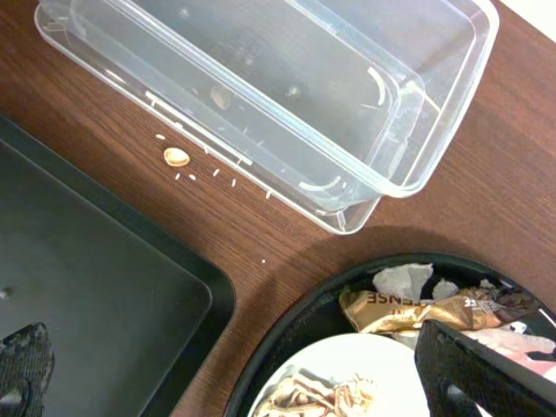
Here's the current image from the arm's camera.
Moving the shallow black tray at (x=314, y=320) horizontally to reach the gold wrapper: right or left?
right
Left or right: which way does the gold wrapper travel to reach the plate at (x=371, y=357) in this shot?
left
